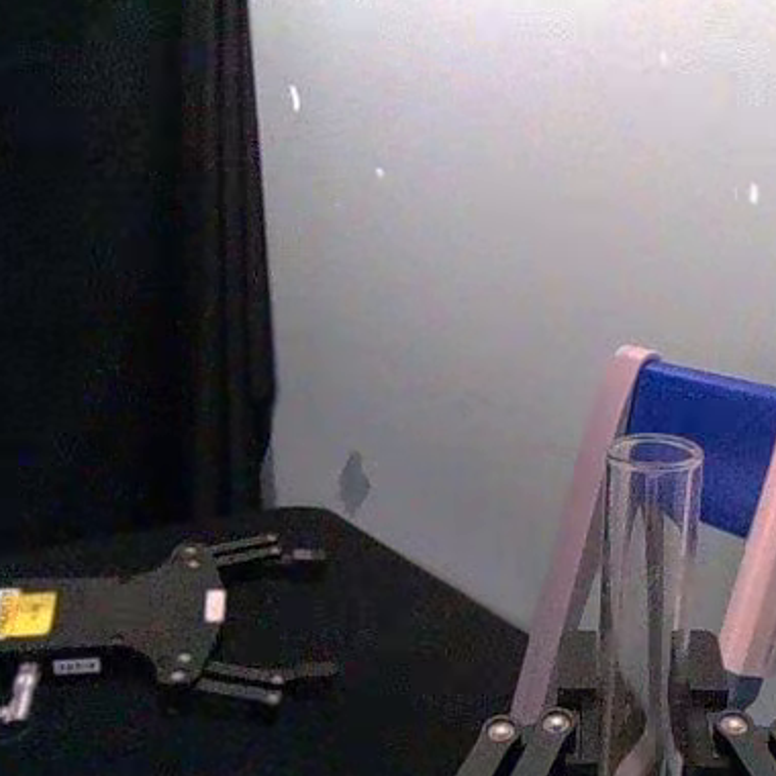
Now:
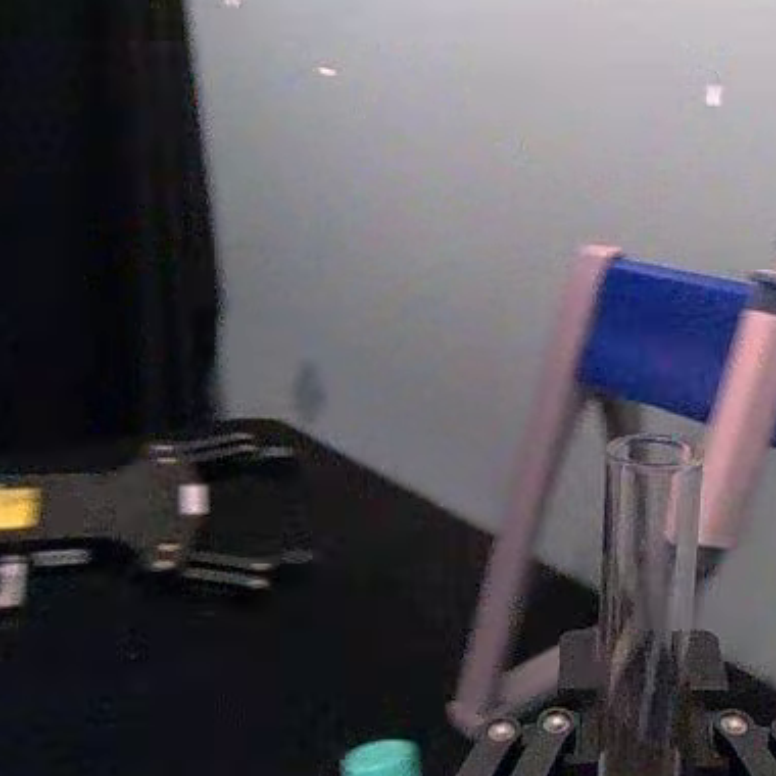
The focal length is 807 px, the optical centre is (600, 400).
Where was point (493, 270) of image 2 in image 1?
[533, 365]
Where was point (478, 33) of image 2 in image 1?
[522, 135]
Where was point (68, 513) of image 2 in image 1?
[88, 620]
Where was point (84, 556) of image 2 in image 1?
[100, 665]
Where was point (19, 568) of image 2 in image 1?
[35, 678]
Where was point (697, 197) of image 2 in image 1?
[737, 294]
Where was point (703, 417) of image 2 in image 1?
[743, 532]
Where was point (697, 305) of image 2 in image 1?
[734, 413]
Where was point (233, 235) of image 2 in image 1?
[287, 327]
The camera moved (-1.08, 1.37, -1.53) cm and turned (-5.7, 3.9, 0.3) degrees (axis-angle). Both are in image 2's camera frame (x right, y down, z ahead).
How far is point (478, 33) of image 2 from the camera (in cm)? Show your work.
In image 1: (522, 135)
Lens distortion: small
With the camera's turn undone = (522, 135) rotated by (5.7, -3.9, -0.3) degrees = (460, 40)
Parallax in x = 460 - 478 = -18 px
Pixels from centre = 460 - 600 = -140 px
Depth = (focal length * move right - pixels from centre * move ahead) / parallax = (807 * (-1.08) - (-140) * (-1.53)) / (-18) = (-871.56 - 214.2) / (-18) = -1085.76 / (-18) = 60.3 cm
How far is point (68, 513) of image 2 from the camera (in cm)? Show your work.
In image 1: (88, 620)
Lens distortion: small
With the camera's turn undone = (88, 620) rotated by (5.7, -3.9, -0.3) degrees = (21, 547)
Parallax in x = 21 - 68 = -47 px
Pixels from centre = 21 - 600 = -579 px
Depth = (focal length * move right - pixels from centre * move ahead) / parallax = (807 * (-1.08) - (-579) * (-1.53)) / (-47) = (-871.56 - 885.87) / (-47) = -1757.43 / (-47) = 37.4 cm
